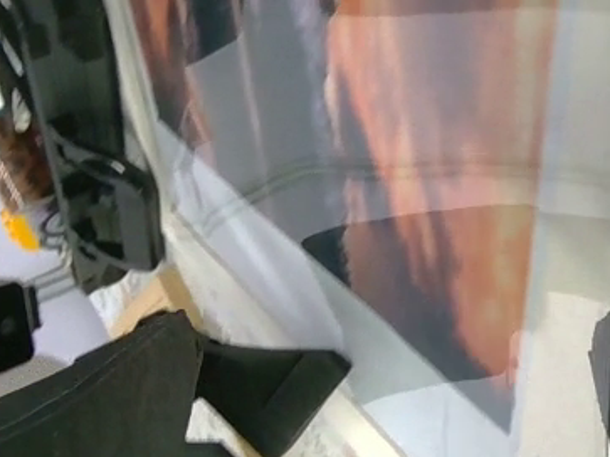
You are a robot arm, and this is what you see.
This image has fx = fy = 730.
what is distance of point (301, 73) to the camera

I'd say 26.0 cm.

Estimate the camera's range to point (153, 54).

Maybe 39.6 cm.

Where along the depth axis is point (577, 425), counting from the camera?

Its depth is about 20.2 cm.

Range to point (412, 111)?

I'd estimate 21.1 cm.

Which sits further from the lens, point (59, 42) or point (412, 242)?

Point (59, 42), it's more distant.

depth of point (451, 291)

It's about 23.1 cm away.

Give me the direct distance from point (577, 425) to point (412, 242).

Roughly 7.7 cm in a straight line.

